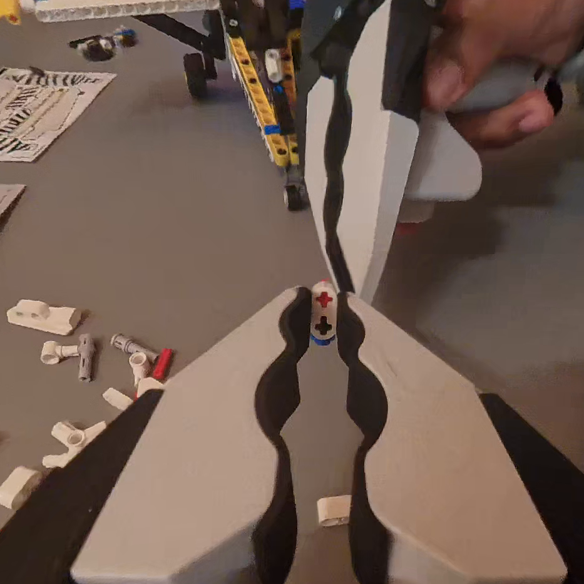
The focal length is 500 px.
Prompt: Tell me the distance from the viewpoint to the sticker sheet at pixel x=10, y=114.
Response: 0.425 meters.

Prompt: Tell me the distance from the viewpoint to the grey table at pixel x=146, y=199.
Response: 0.330 meters.

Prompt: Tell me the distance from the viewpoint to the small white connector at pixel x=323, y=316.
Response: 0.146 meters.

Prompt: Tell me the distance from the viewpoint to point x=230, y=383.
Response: 0.097 meters.

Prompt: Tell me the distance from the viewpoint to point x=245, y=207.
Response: 0.319 meters.

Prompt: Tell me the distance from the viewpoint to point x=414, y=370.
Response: 0.099 meters.

